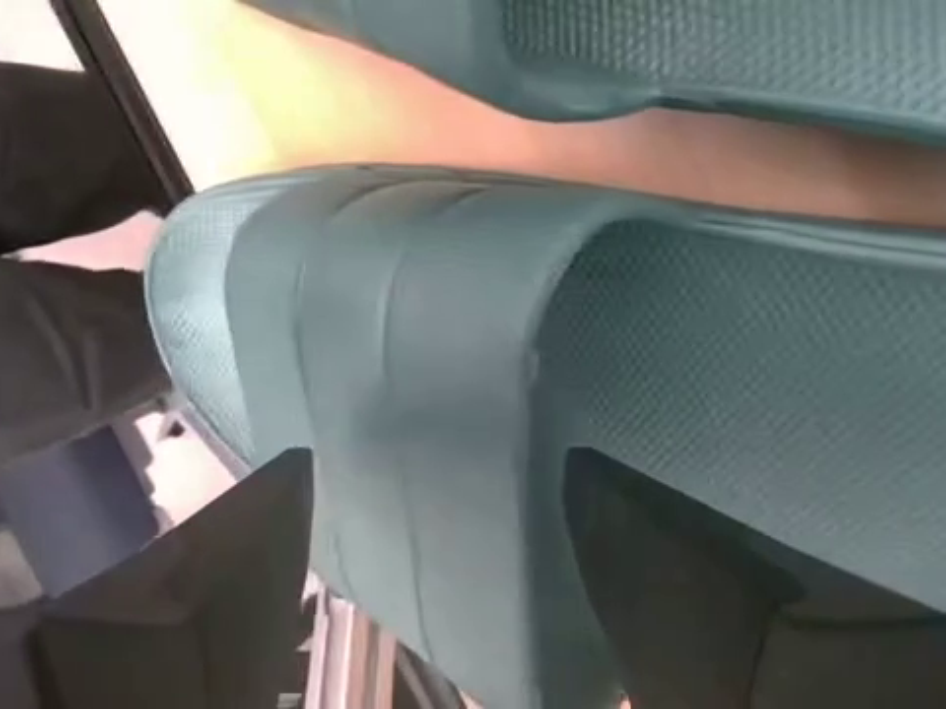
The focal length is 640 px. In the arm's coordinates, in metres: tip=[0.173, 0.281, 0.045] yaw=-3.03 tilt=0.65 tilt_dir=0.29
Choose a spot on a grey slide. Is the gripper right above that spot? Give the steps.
Grey slide: at (438, 323)
Spot straight below the gripper: (445, 464)
Gap right in the image ≈ -0.004 m
Gap up in the image ≈ 0.024 m
Image right, in the arm's axes = (cos(yaw), sin(yaw)) = (cos(-3.03), sin(-3.03)) = (-0.994, -0.111)
Image up, in the arm's axes = (-sin(yaw), cos(yaw)) = (0.111, -0.994)
Move = gap right × image right + gap up × image up = -0.004 × (-0.994, -0.111) + 0.024 × (0.111, -0.994) = (0.007, -0.023) m
New position = tip + move = (0.173, 0.281) + (0.007, -0.023) = (0.180, 0.258) m
Distance to move = √(0.007² + (-0.023)²) = 0.024 m
Lined up (within 0.02 m)? 0.024 ≥ 0.02, so no
